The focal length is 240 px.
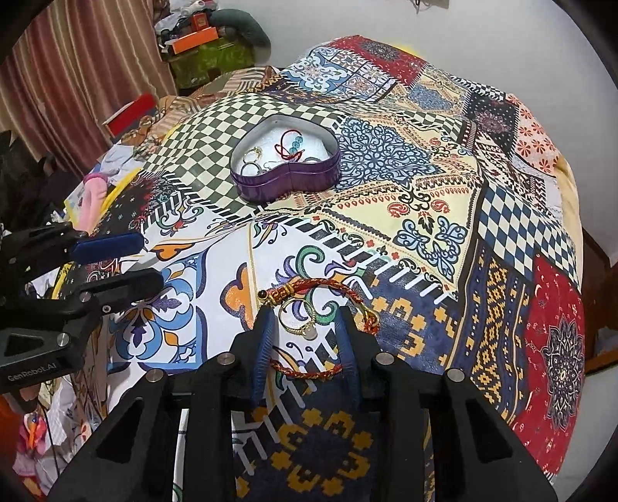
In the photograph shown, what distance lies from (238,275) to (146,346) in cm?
6.9

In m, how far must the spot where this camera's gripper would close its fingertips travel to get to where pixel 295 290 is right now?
0.02

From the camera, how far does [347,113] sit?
0.26m

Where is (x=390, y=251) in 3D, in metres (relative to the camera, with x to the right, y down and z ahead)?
(0.055, -0.003, 0.141)

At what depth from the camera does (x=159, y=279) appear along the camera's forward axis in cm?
11.8

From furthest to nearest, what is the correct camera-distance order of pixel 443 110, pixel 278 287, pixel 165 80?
pixel 165 80
pixel 443 110
pixel 278 287

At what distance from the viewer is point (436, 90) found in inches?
16.45

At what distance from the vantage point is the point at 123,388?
86 millimetres

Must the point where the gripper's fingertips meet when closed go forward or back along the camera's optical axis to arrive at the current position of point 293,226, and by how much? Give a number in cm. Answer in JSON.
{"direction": "forward", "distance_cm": 2.5}

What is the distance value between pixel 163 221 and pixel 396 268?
20.2cm

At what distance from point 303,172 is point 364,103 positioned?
0.28m

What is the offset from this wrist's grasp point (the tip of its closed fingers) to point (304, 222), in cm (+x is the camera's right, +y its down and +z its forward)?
(0.1, -5.8, 2.6)

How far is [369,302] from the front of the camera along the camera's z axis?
12.6 centimetres

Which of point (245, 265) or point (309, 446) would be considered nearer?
point (309, 446)

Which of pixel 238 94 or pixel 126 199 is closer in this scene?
pixel 126 199

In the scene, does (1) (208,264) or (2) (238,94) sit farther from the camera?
(2) (238,94)

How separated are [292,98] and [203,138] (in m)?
0.16

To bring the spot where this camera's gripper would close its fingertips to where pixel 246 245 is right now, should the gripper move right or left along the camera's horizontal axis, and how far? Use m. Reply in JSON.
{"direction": "left", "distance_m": 0.036}

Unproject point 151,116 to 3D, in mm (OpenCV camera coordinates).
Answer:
(-624, -582, 726)

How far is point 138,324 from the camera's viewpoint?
0.11 metres

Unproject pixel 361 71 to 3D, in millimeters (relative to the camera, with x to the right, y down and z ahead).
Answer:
(133, -408, 401)

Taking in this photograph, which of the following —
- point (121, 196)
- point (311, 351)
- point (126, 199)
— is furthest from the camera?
point (121, 196)

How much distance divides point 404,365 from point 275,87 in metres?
0.46

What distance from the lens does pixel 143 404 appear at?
0.169 feet

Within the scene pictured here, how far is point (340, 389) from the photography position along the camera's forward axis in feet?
0.32

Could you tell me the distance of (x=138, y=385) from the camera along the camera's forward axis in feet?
0.19

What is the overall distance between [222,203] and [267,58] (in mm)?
1712
